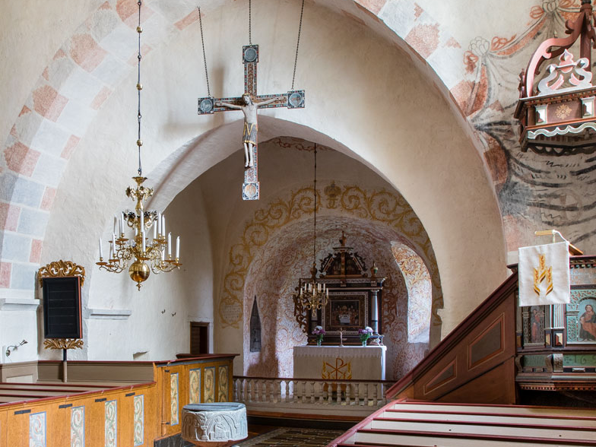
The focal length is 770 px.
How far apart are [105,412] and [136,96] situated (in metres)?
4.45

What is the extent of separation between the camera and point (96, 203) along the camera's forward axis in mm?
10458

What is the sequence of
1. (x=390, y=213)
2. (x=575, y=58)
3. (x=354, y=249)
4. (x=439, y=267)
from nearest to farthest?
1. (x=575, y=58)
2. (x=439, y=267)
3. (x=390, y=213)
4. (x=354, y=249)

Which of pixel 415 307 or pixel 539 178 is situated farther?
pixel 415 307

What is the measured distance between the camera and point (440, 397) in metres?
7.74

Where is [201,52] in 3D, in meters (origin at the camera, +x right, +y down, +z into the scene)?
(-1.31, -2.29, 10.32)

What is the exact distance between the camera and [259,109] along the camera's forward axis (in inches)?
392

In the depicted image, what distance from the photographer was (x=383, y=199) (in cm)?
1439

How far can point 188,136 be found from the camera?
1029 centimetres

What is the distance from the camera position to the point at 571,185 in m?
7.77

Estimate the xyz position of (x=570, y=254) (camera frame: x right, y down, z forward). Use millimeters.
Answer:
(2391, 280, 7045)

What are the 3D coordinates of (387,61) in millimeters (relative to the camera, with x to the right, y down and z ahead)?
(1067, -1963, 9588)

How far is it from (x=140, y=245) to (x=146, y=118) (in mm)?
2890

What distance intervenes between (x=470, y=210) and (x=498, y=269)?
758 mm

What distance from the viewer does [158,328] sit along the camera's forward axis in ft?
40.1

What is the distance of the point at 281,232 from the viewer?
47.9ft

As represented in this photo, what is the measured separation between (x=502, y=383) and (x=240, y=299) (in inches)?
310

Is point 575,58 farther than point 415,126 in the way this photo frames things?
No

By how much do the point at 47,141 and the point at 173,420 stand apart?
4.12 metres

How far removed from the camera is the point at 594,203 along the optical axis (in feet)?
25.3

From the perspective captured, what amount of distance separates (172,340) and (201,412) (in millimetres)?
5581

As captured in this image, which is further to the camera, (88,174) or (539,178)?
(88,174)

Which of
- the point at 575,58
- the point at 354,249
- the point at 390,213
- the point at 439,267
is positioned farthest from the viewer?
the point at 354,249
